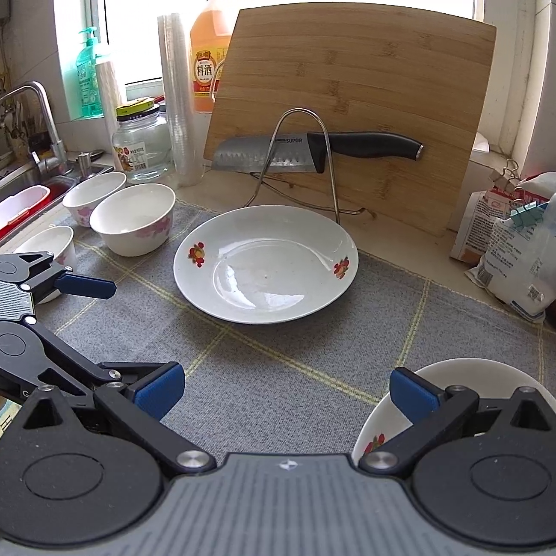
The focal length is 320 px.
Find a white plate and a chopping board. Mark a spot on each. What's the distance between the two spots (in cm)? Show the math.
White plate: pixel (264, 263), depth ≈ 33.7 cm
Chopping board: pixel (409, 72), depth ≈ 25.8 cm
Gap across the image ≈ 25.2 cm
Depth gap = 33.7 - 25.8 = 7.9 cm
Straight-line distance = √(gap across the image² + depth gap²) = √(25.2² + 7.9²) = 26.4 cm
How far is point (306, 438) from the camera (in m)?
0.210
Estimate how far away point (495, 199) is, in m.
0.301
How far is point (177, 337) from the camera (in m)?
0.274
